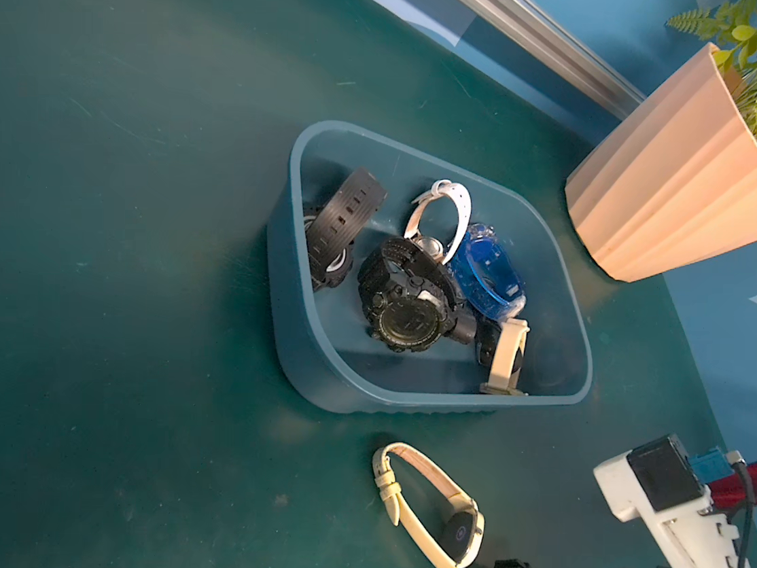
Sliding the blue-grey storage box near <342, 367> over to the cream-strapped watch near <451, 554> would move it in the image in this vertical direction: down.
From the camera's view, the hand is located, with respect to the cream-strapped watch, on the left.
